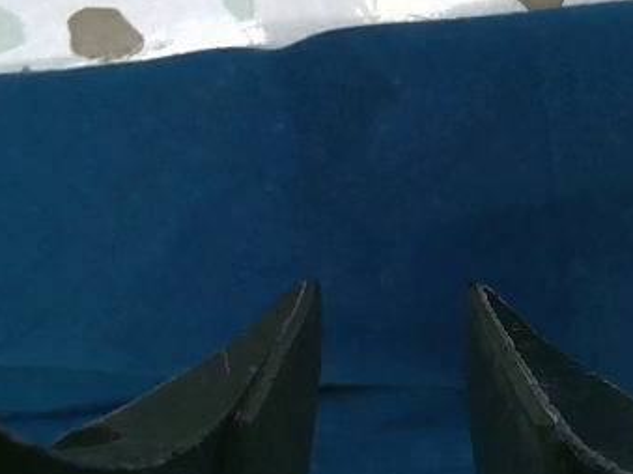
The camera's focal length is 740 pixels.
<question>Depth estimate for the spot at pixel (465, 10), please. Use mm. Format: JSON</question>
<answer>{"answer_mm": 173}</answer>
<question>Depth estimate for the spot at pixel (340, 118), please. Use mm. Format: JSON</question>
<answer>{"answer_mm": 185}</answer>
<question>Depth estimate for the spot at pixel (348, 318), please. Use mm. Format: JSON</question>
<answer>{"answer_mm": 198}</answer>
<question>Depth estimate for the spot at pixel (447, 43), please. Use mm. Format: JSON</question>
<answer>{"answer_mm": 172}</answer>
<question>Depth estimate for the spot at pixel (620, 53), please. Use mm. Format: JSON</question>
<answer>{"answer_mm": 161}</answer>
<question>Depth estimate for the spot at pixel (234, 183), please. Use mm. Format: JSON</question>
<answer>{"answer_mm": 197}</answer>
